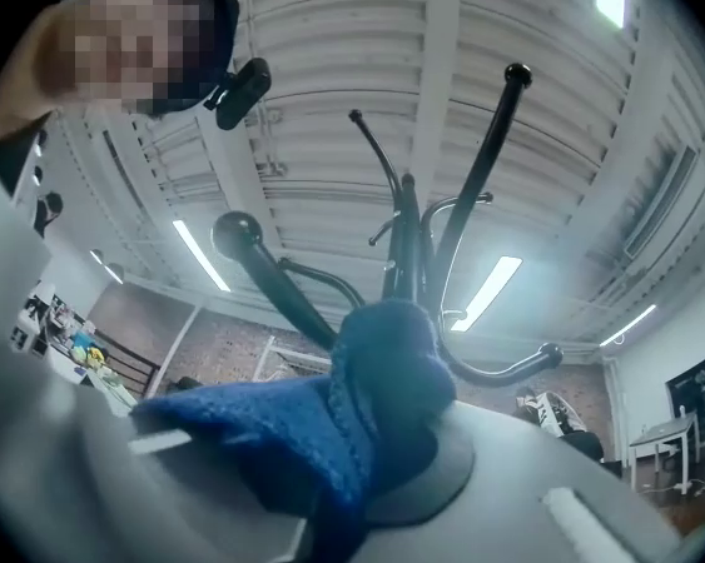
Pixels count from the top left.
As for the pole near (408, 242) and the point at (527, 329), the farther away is the point at (527, 329).
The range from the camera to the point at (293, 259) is 9 ft.
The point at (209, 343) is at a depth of 9 ft.
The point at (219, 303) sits 11 ft from the camera.
